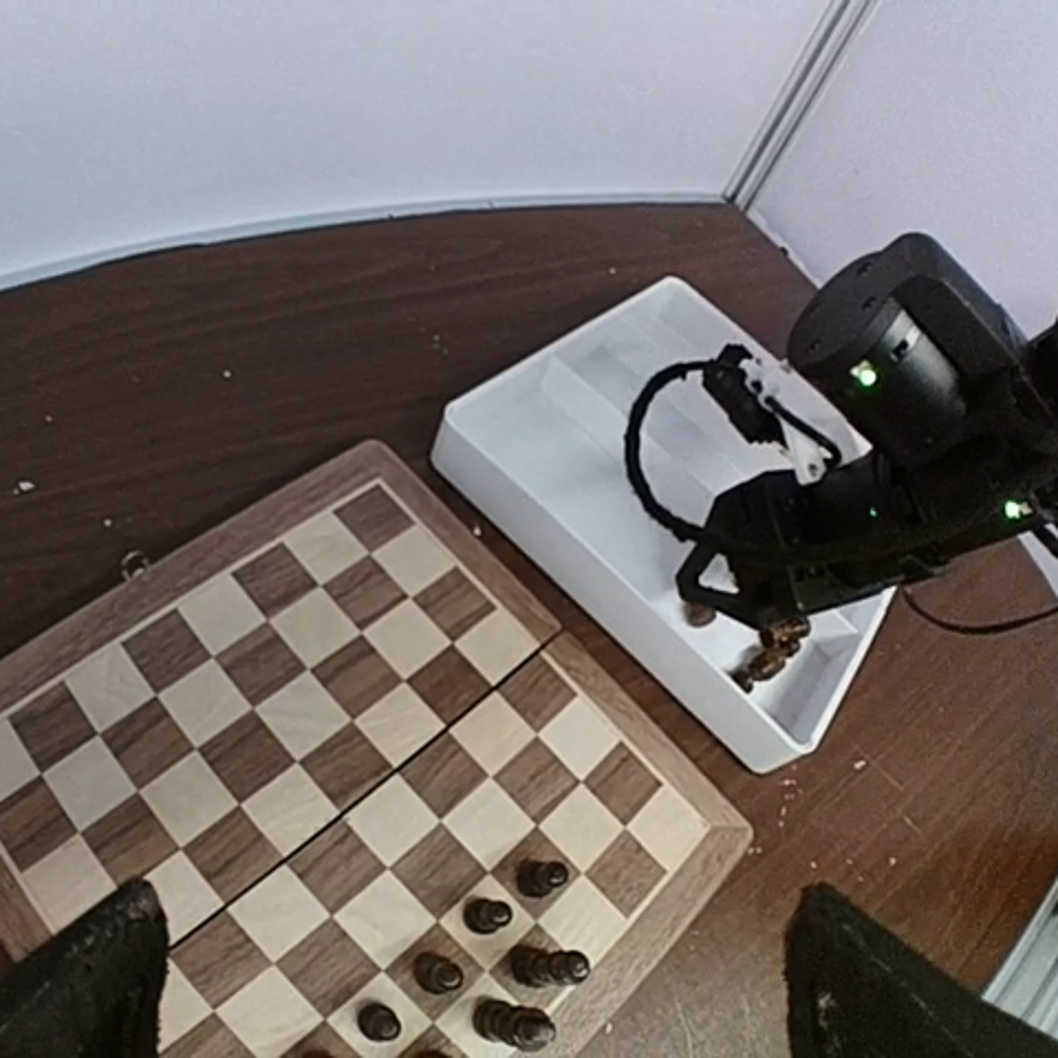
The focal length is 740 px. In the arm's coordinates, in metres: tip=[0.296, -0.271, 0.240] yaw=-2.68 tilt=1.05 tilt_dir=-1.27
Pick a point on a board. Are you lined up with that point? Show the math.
Board: pixel (322, 721)
Where the gripper would land if it went straight down: (344, 973)
Gap right in the image: about -0.016 m
Gap up in the image: about 0.105 m
Image right, in the arm's axes = (cos(yaw), sin(yaw)) = (cos(-2.68), sin(-2.68)) = (-0.895, -0.445)
Image up, in the arm's axes = (-sin(yaw), cos(yaw)) = (0.445, -0.895)
Move = gap right * image right + gap up * image up = -0.016 * (-0.895, -0.445) + 0.105 * (0.445, -0.895) = (0.061, -0.087) m
New position = tip + move = (0.296, -0.271) + (0.061, -0.087) = (0.357, -0.358) m
Distance to move = sqrt(0.061^2 + (-0.087)^2) = 0.106 m
Lined up (within 0.02 m)? 0.106 >= 0.02, so no
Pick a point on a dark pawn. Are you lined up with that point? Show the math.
Dark pawn: pixel (523, 1026)
Where the gripper would land if it went straight down: (344, 973)
Gap right in the image: about 0.059 m
Gap up in the image: about -0.019 m
Image right, in the arm's axes = (cos(yaw), sin(yaw)) = (cos(-2.68), sin(-2.68)) = (-0.895, -0.445)
Image up, in the arm's axes = (-sin(yaw), cos(yaw)) = (0.445, -0.895)
Move = gap right * image right + gap up * image up = 0.059 * (-0.895, -0.445) + (-0.019) * (0.445, -0.895) = (-0.061, -0.009) m
New position = tip + move = (0.296, -0.271) + (-0.061, -0.009) = (0.235, -0.280) m
Distance to move = sqrt((-0.061)^2 + (-0.009)^2) = 0.062 m
Lined up (within 0.02 m)? 0.062 >= 0.02, so no
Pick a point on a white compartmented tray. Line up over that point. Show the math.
White compartmented tray: pixel (527, 446)
Where the gripper would land if it went straight down: (344, 973)
Gap right in the image: about 0.088 m
Gap up in the image: about 0.300 m
Image right, in the arm's axes = (cos(yaw), sin(yaw)) = (cos(-2.68), sin(-2.68)) = (-0.895, -0.445)
Image up, in the arm's axes = (-sin(yaw), cos(yaw)) = (0.445, -0.895)
Move = gap right * image right + gap up * image up = 0.088 * (-0.895, -0.445) + 0.300 * (0.445, -0.895) = (0.055, -0.308) m
New position = tip + move = (0.296, -0.271) + (0.055, -0.308) = (0.351, -0.579) m
Distance to move = sqrt(0.055^2 + (-0.308)^2) = 0.313 m
Lined up before moving (within 0.02 m)? 0.313 >= 0.02, so no
